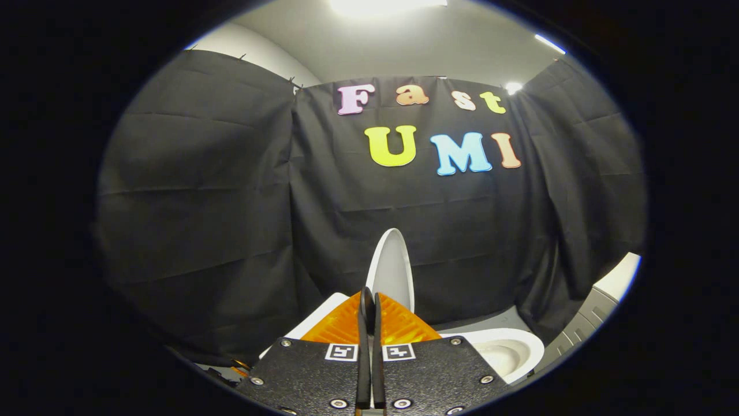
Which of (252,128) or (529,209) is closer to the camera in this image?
(252,128)

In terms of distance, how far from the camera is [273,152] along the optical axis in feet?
3.07

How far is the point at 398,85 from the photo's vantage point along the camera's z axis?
1.12 metres

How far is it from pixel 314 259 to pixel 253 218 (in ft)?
1.48

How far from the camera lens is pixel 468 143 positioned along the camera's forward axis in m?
1.06

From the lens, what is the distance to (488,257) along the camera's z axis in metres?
1.05

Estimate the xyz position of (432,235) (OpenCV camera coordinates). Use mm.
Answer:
(331, 133, 1076)

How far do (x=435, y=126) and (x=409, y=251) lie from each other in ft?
3.08

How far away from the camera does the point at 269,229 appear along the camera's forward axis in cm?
88.3

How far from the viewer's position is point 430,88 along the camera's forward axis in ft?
3.62

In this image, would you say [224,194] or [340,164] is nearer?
[224,194]

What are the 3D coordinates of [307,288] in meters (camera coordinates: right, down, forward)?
(-0.423, 0.516, 1.037)

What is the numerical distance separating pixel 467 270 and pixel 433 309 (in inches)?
14.89

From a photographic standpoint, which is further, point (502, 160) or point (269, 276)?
point (502, 160)

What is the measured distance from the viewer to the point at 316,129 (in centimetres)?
108.8

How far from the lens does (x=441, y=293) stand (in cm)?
106.5

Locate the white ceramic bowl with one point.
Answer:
(508, 349)

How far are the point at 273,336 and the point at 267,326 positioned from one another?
8.5 cm
